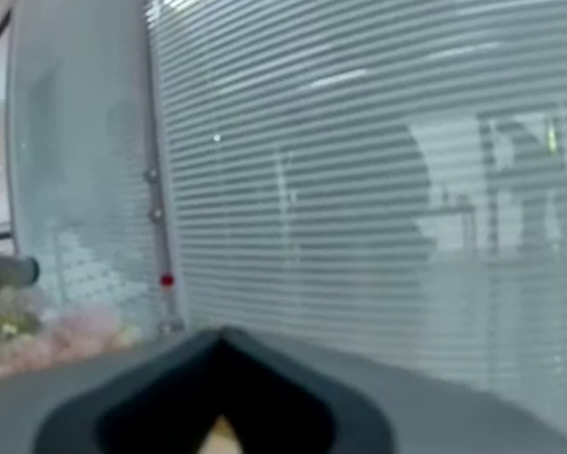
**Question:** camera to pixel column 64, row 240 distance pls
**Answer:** approx. 89.5 cm

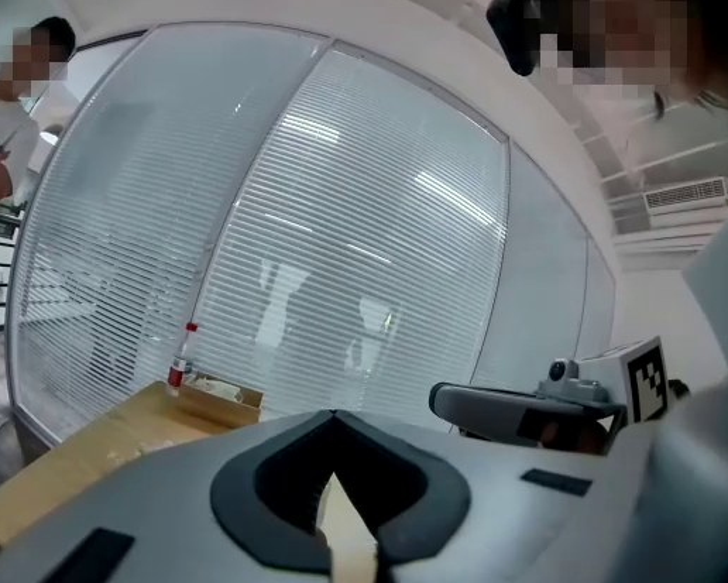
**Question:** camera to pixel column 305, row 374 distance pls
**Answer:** approx. 62.5 cm

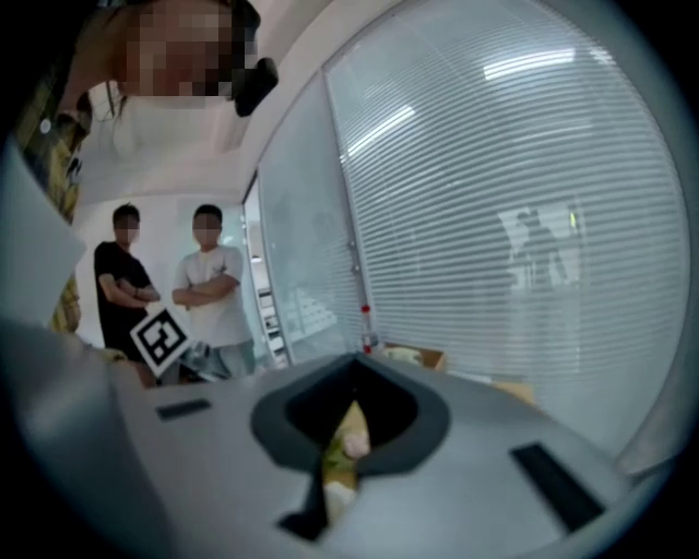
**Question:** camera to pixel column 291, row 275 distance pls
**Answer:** approx. 110.3 cm

